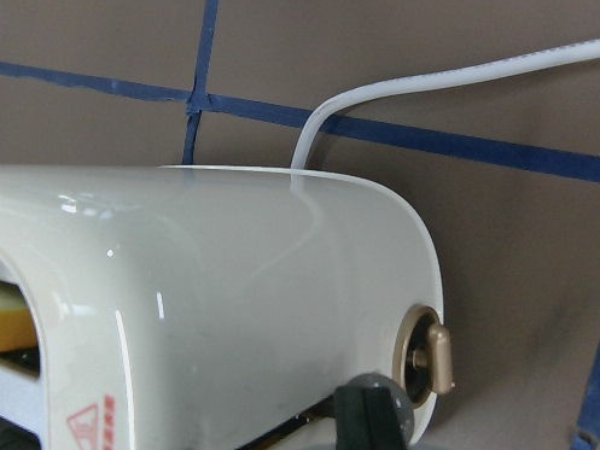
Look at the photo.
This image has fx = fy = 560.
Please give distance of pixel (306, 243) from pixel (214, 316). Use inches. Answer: Approximately 1.8 in
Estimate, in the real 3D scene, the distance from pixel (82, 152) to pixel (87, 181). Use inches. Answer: Approximately 10.3 in
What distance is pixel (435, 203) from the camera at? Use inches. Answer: Approximately 9.9 in
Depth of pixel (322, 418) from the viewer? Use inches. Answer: Approximately 6.8 in
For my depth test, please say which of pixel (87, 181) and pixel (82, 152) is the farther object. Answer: Pixel (82, 152)
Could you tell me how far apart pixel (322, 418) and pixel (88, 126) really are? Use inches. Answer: Approximately 11.8 in
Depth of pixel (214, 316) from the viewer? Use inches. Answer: Approximately 5.6 in
